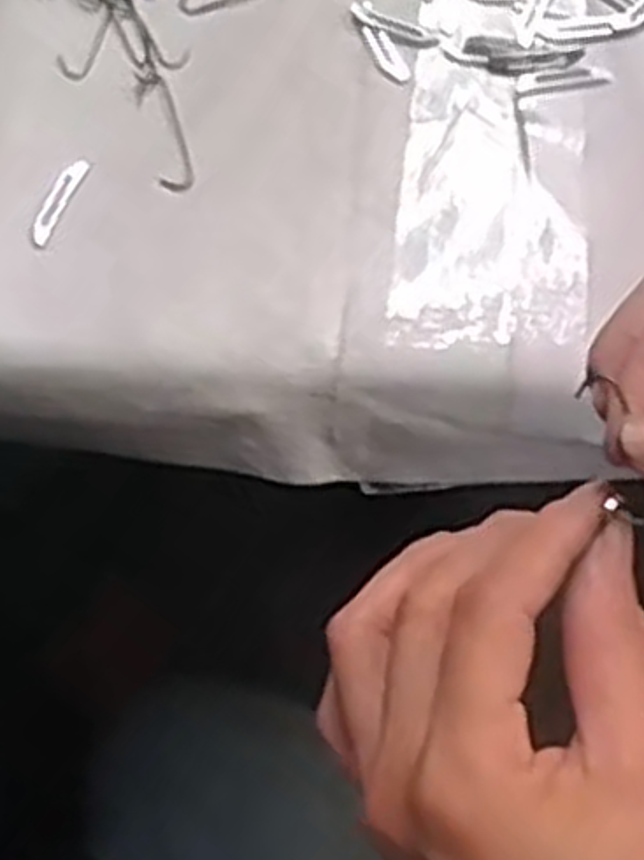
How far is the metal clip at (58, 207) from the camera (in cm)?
46.2
